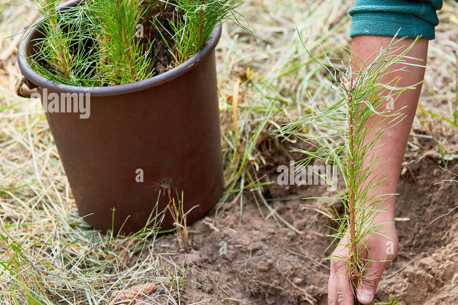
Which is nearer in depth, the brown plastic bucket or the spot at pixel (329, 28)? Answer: brown plastic bucket
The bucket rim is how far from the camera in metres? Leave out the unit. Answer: 1.16
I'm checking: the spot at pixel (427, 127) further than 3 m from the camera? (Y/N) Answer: N.
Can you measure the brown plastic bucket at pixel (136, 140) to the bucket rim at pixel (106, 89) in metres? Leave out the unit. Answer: 0.09
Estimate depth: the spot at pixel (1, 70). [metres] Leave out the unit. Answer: 1.64
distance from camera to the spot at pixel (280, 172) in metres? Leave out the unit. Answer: 1.44
